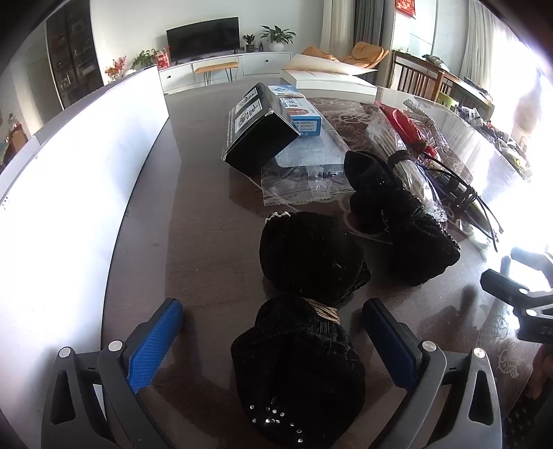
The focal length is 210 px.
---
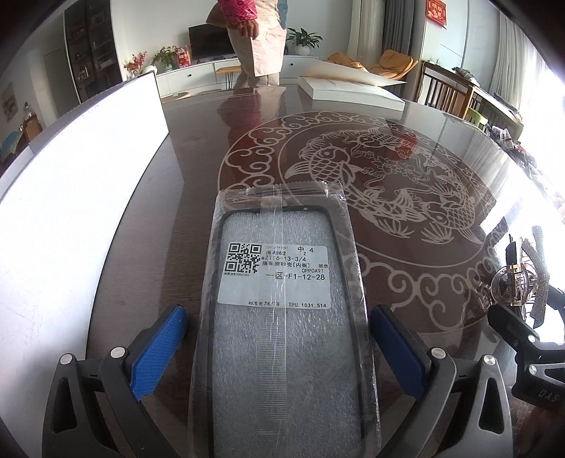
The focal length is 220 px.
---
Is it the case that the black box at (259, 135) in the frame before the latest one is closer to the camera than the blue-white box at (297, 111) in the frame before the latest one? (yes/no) Yes.
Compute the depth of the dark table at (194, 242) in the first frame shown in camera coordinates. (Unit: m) 0.144 meters.
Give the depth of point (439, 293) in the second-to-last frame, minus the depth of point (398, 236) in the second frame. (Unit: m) -0.033 meters.
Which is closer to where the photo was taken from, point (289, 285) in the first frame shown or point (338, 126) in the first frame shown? Point (289, 285) in the first frame shown.
